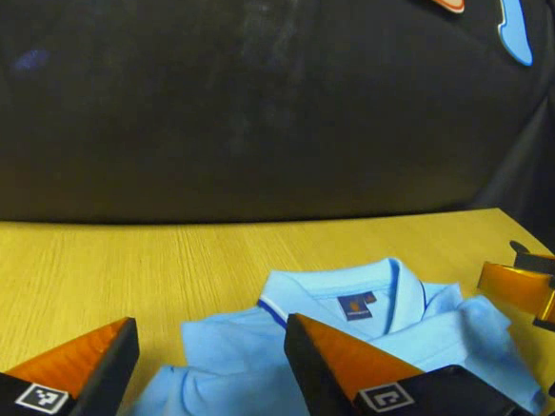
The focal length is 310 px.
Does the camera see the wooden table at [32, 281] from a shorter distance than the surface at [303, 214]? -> Yep.
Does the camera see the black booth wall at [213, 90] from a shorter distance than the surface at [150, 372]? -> Nope.
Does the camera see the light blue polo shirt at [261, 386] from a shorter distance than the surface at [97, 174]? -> Yep.
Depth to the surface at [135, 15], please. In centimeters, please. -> It's about 14.6 cm away.
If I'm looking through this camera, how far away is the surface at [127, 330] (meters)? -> Its depth is about 0.117 m.
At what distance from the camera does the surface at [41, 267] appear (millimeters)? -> 177 mm, roughly.
